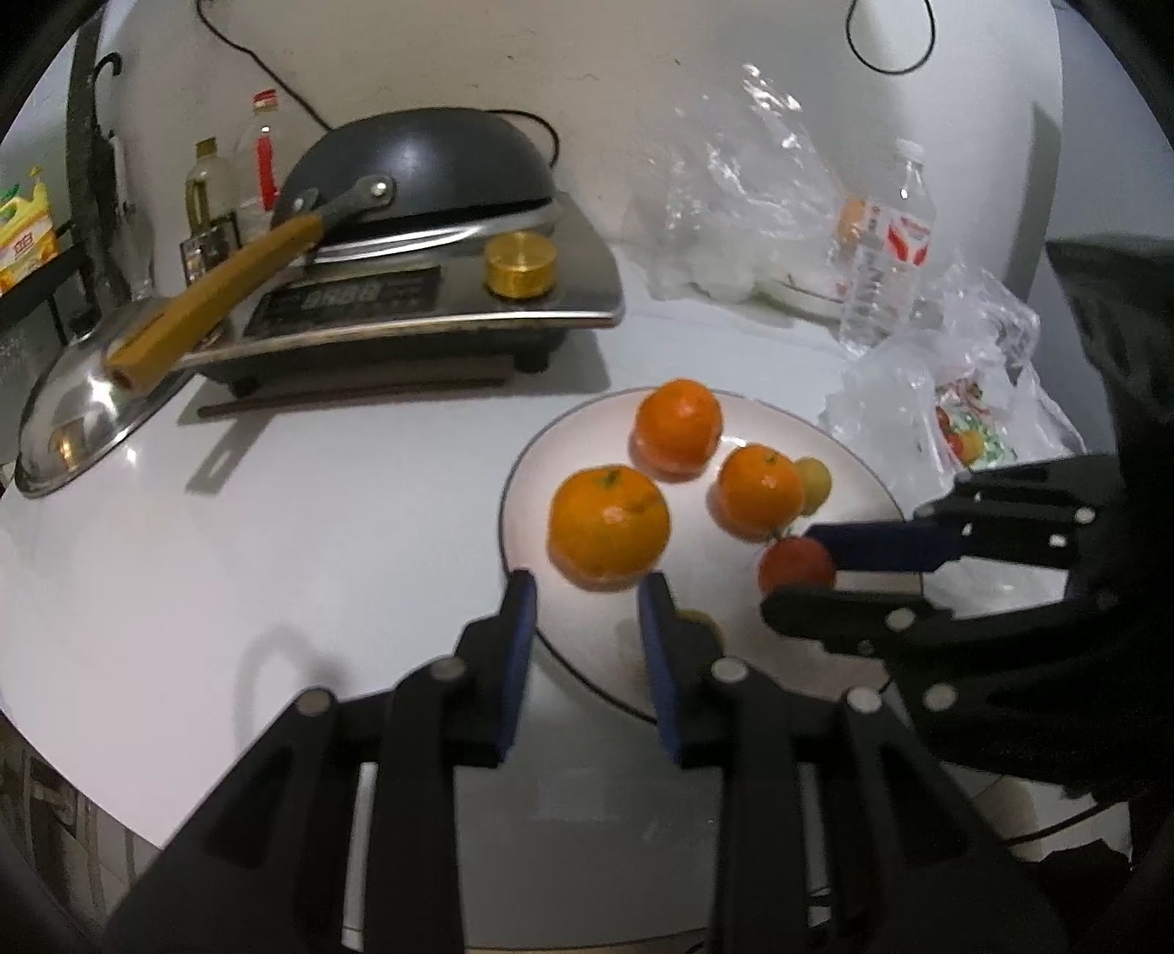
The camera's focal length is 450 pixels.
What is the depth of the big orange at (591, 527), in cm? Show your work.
Physical size ≈ 4.3 cm
Endpoints: (546, 525), (670, 531)
Size in the image = √((670 - 546)² + (531 - 525)²) = 124 px
Distance from the camera = focal length · physical size / size in the image = 450 · 4.3 / 124 = 15.6 cm
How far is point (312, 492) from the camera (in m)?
0.205
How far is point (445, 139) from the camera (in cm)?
28.6
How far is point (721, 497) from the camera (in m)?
0.183
